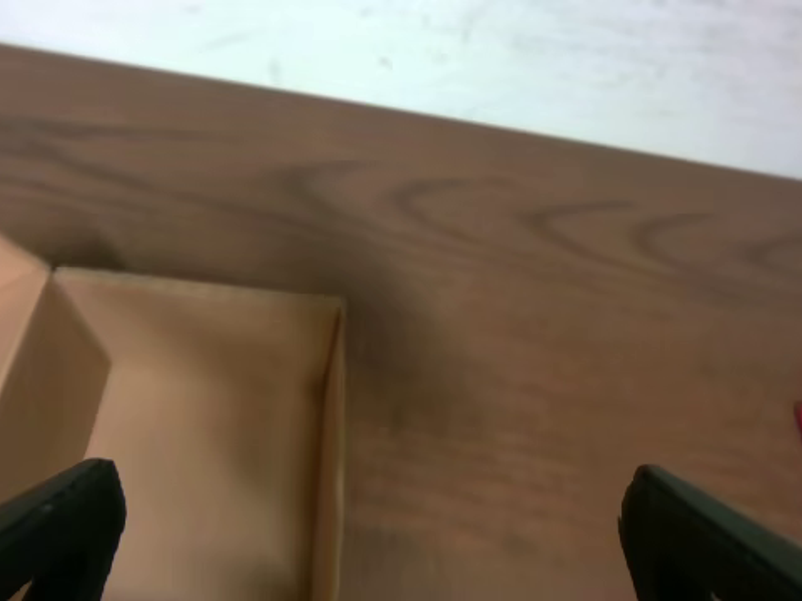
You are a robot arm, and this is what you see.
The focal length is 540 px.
**Question:** How big is the sideways gap from the hand to the box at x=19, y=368, and which way? Measure in metres. Use signs: + is right.
**Answer:** -0.146

**Question:** Distance from the jaw tips to the box along the approach axis? Measure in metres.
**Answer:** 0.119

